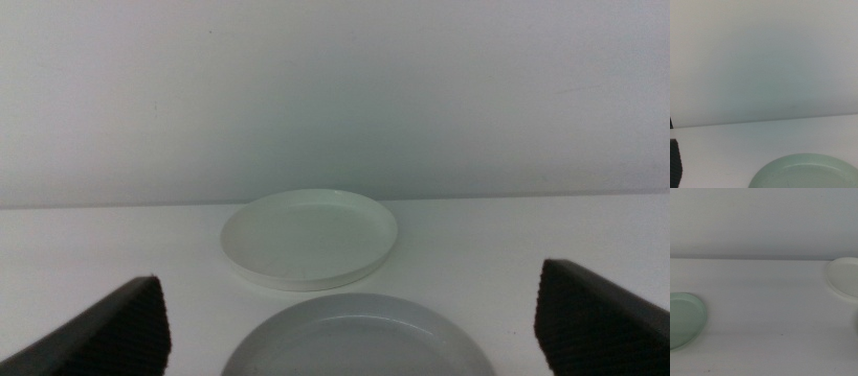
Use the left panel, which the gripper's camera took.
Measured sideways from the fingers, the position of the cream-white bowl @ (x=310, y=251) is 3.2 cm to the left.
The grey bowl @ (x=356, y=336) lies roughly 26.3 cm from the fingertips.
